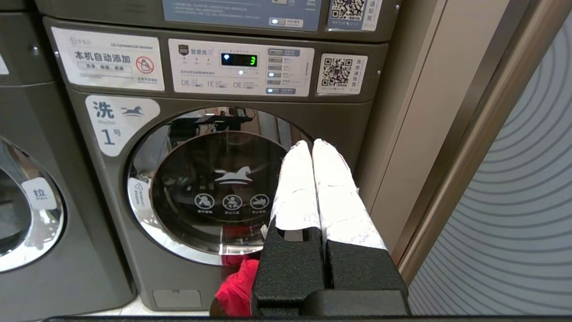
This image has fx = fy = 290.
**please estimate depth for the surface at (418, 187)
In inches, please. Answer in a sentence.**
The camera sees the surface at (418, 187) at a depth of 33.3 in.

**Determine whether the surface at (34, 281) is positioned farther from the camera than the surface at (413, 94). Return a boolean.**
True

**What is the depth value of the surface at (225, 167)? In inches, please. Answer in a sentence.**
Measured from the camera, the surface at (225, 167) is 29.7 in away.

